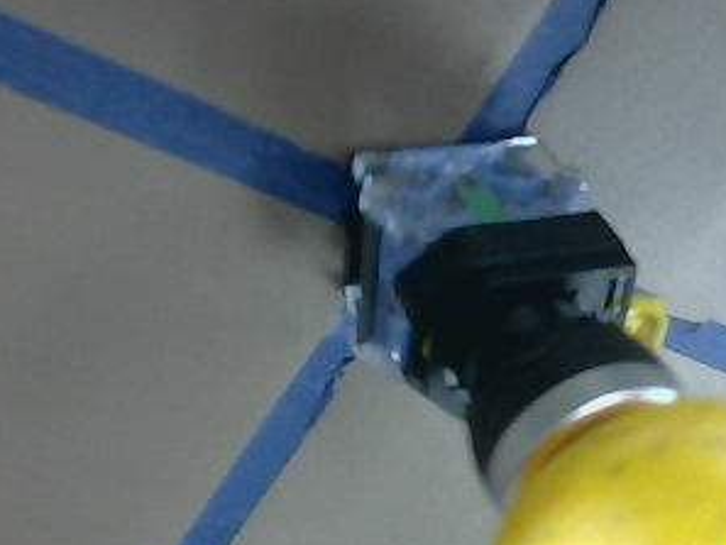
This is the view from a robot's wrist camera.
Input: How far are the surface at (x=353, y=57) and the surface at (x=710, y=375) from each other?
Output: That's roughly 113 millimeters.
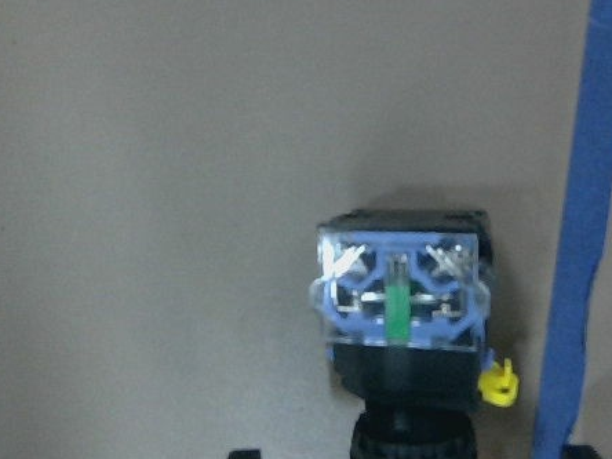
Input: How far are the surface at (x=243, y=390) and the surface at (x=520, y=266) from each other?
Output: That's roughly 82 millimeters.
